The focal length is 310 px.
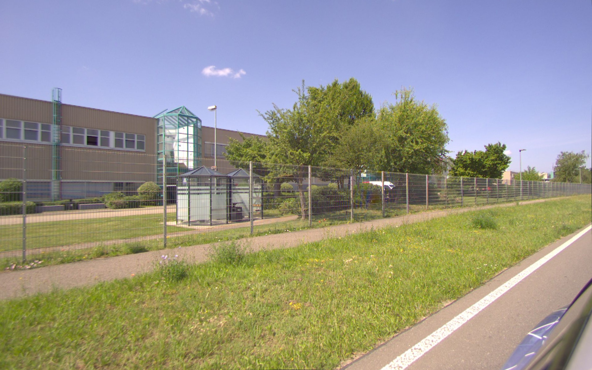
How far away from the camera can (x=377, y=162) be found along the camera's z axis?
18946 mm

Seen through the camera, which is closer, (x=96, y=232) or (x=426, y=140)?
(x=96, y=232)

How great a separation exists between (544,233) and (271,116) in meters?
10.2

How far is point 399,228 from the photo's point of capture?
995 cm

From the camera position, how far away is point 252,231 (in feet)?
31.1

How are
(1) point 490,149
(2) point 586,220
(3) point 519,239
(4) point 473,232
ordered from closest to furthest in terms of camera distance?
1. (3) point 519,239
2. (4) point 473,232
3. (2) point 586,220
4. (1) point 490,149

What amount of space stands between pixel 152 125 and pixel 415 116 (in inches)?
1214

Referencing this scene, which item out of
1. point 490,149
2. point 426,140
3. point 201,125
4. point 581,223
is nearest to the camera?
point 581,223

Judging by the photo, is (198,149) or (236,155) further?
(198,149)

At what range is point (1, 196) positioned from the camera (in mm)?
24669

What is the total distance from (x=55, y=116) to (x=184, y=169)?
13417mm

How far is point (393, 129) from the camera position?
18.9m

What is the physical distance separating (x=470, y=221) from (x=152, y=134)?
3604cm

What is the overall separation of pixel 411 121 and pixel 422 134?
1.56m

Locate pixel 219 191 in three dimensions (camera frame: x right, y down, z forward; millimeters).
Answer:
(-1963, 272, 8257)

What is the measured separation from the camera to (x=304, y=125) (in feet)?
37.0

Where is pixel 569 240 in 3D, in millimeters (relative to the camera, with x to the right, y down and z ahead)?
(7305, 1506, 8064)

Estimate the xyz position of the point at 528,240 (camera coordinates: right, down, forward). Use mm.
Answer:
(5966, 1419, 7726)

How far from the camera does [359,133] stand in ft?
51.7

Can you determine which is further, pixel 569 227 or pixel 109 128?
pixel 109 128

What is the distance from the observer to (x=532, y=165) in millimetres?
41708

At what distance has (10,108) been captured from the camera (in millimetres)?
28215

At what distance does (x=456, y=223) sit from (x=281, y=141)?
23.9 ft
